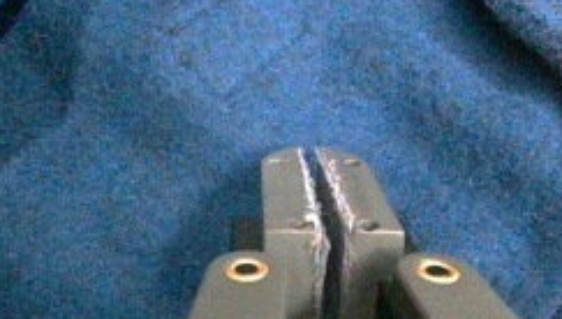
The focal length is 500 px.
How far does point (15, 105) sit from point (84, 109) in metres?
0.015

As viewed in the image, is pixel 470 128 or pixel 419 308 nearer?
pixel 419 308

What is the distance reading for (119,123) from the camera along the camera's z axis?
0.323 feet

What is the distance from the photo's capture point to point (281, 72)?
0.344 ft

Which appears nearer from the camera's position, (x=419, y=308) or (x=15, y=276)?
(x=419, y=308)

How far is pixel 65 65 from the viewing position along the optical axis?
0.102m

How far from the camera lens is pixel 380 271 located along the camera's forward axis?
0.235 ft

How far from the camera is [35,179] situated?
0.095m

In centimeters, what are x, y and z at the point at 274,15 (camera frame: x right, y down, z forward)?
(-0.2, -3.2, 11.0)

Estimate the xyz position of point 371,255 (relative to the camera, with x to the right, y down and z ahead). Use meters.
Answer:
(0.013, 0.013, 0.071)

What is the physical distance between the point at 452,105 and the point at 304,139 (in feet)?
0.106

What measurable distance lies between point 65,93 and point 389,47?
0.070 meters

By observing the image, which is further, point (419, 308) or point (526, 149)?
point (526, 149)

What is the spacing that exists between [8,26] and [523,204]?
11.3 centimetres

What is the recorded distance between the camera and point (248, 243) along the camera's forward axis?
0.262ft

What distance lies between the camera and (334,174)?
0.285ft

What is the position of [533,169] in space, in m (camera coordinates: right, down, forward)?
(0.051, 0.002, 0.102)

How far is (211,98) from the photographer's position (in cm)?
10.0

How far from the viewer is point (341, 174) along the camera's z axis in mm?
87

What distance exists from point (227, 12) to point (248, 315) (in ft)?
0.226

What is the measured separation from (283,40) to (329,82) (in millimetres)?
14
